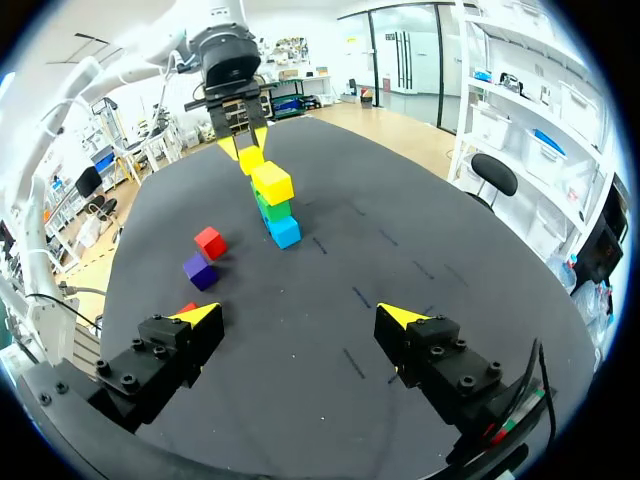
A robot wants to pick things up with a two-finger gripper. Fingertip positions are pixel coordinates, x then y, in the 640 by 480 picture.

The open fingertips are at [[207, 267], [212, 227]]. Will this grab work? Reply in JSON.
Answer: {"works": false, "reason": "blocked"}

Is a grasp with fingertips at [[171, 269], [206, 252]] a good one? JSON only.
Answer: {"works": false, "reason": "finger_hits_object"}

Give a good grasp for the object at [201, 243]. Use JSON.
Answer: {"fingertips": [[201, 258], [224, 237]]}

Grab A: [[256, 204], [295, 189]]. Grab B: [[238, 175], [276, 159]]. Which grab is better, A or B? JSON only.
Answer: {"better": "A", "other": "slips"}

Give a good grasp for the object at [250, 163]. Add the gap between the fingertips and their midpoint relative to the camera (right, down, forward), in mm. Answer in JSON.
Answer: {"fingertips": [[243, 201], [296, 179]], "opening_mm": 78, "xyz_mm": [-47, -56, 271]}

